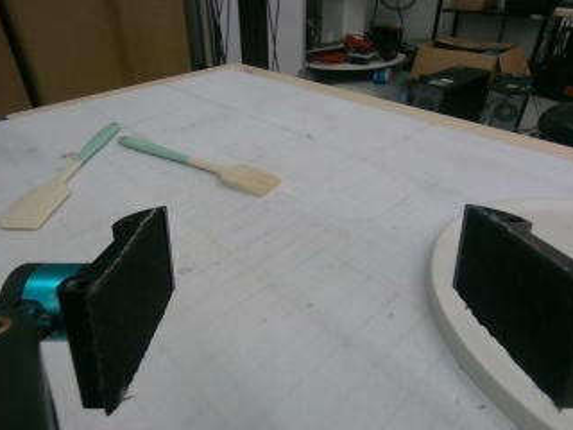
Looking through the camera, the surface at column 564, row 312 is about 6.7 cm away.
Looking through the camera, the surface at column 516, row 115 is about 158.6 cm away.
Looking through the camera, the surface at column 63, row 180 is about 34.8 cm away.
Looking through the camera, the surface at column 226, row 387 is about 18.0 cm away.
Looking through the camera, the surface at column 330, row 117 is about 47.4 cm away.
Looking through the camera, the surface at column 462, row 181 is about 33.9 cm away.
